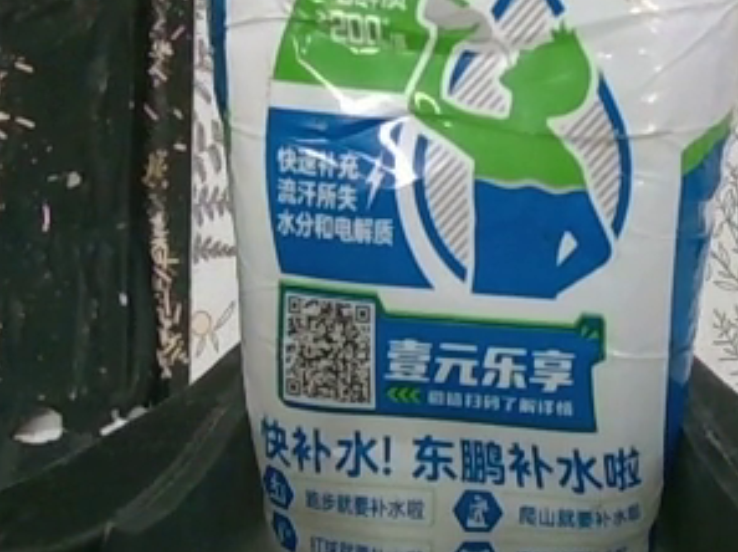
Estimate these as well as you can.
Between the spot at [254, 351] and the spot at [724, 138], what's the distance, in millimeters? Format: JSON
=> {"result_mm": 51}
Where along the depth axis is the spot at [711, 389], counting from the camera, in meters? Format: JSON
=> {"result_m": 0.107}
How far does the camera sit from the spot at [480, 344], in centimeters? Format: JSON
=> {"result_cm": 9.3}
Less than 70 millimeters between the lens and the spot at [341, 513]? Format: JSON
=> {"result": false}
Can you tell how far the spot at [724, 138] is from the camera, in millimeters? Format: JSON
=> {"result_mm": 91}
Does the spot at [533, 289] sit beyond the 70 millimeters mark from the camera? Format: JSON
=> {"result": true}
